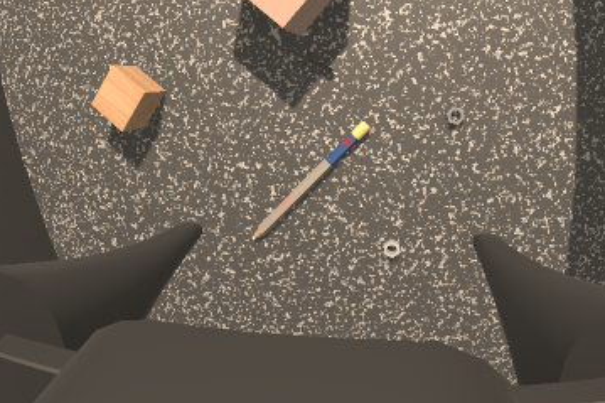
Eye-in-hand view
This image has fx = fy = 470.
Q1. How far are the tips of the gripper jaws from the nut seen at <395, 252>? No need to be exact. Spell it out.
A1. Twenty-seven centimetres.

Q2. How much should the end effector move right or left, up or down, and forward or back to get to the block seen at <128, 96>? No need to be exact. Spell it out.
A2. Nineteen centimetres left, then two centimetres up, then twenty-three centimetres forward.

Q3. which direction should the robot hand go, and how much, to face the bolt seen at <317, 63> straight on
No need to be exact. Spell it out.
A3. Four centimetres left, then four centimetres up.

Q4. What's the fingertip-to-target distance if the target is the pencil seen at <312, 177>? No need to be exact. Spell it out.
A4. Twenty-six centimetres.

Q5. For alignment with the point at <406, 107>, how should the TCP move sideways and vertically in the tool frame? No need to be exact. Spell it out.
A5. Three centimetres right, then zero centimetres up.

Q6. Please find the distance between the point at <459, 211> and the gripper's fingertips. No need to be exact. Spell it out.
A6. Twenty-eight centimetres.

